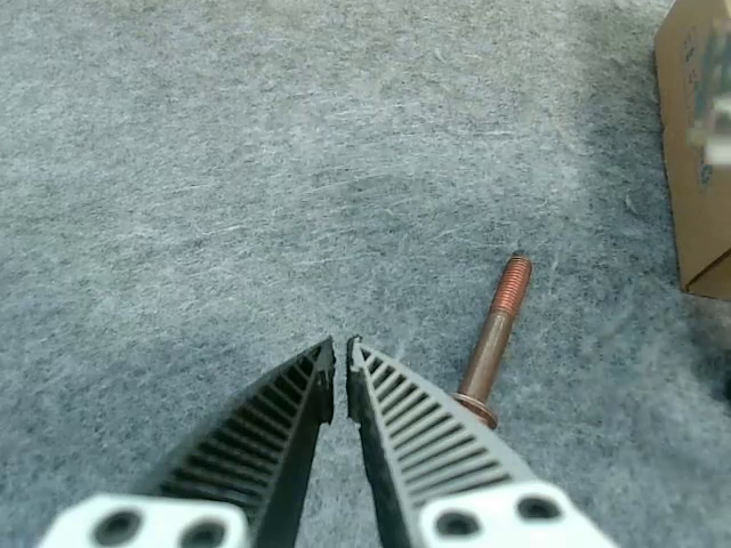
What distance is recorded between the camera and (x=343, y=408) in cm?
17.3

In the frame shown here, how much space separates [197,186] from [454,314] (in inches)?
4.66

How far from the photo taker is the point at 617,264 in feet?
0.662

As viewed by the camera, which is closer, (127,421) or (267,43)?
(127,421)

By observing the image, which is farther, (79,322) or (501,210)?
(501,210)

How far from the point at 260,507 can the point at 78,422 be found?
11.9cm

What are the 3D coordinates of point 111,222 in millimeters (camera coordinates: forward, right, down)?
(207, -102, -20)

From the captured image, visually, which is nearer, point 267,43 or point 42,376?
point 42,376

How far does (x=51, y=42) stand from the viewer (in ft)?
0.846

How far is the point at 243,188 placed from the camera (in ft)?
0.709

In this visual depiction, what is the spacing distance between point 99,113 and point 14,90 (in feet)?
0.152

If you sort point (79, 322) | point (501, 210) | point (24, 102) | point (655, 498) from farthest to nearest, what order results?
point (24, 102) > point (501, 210) > point (79, 322) > point (655, 498)

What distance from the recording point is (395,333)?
186mm

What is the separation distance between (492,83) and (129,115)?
0.170 metres

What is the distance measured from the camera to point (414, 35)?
0.265 metres

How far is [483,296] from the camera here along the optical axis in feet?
0.637

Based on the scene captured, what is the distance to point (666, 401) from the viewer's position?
176 mm

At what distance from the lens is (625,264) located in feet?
0.662

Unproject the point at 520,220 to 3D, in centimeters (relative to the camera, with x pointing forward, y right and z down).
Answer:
(21.1, 6.3, -2.1)

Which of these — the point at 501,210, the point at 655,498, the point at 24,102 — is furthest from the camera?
the point at 24,102

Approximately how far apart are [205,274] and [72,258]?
5.2 cm

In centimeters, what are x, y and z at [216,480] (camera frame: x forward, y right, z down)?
(8.4, -2.4, 3.4)

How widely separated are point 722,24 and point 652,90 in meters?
0.055
